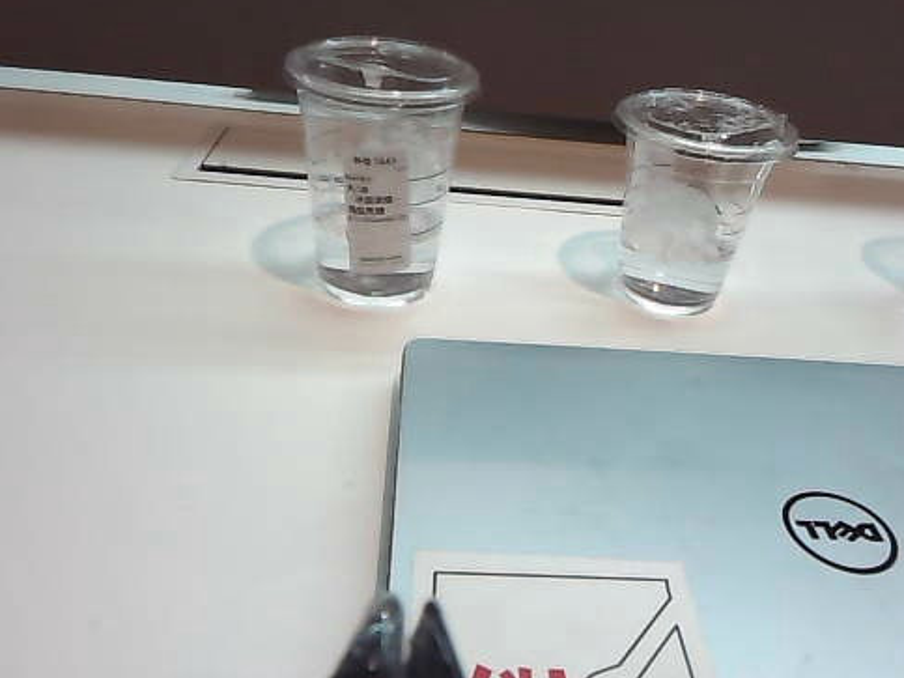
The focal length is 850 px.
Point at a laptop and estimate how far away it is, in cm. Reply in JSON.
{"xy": [863, 523], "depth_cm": 31.7}
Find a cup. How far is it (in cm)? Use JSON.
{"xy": [383, 99], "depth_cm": 39.3}
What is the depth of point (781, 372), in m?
0.401
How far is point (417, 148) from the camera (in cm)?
41.2
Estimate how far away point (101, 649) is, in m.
0.262
